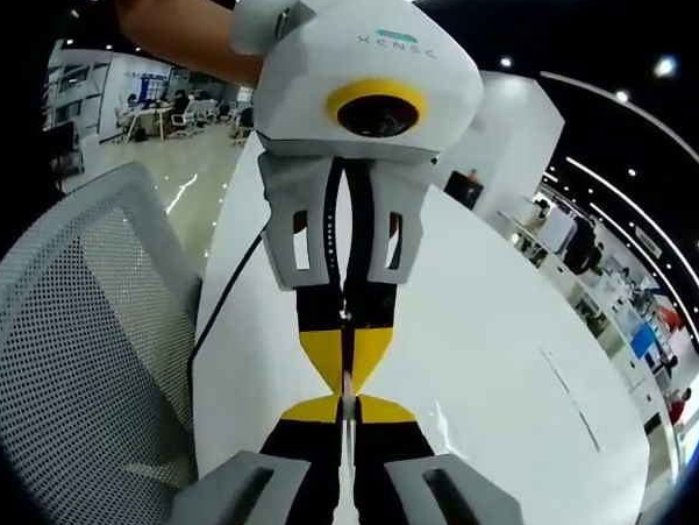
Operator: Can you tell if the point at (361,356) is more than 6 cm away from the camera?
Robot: yes
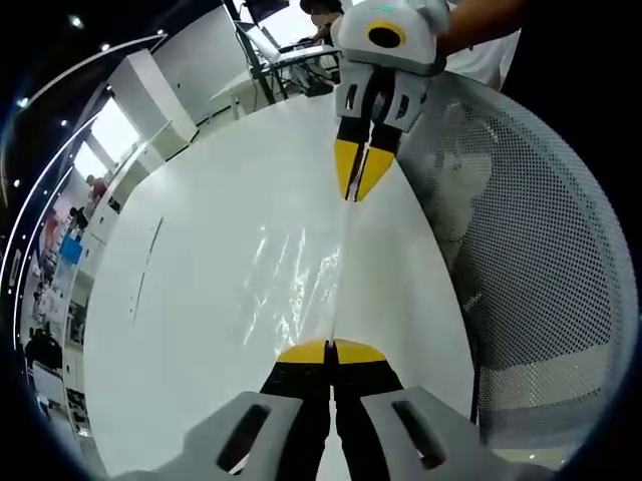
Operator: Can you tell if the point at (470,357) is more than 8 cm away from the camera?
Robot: yes
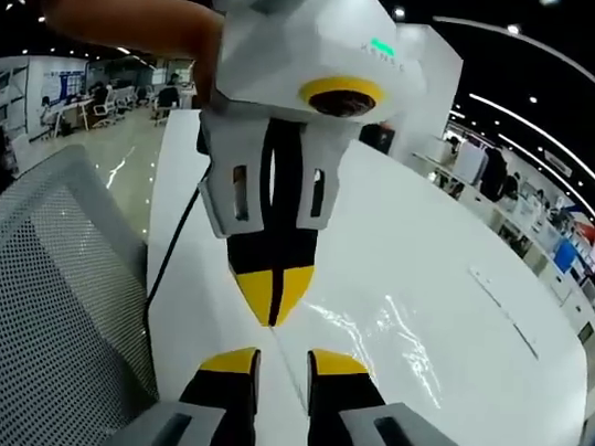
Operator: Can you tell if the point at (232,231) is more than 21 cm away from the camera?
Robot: no
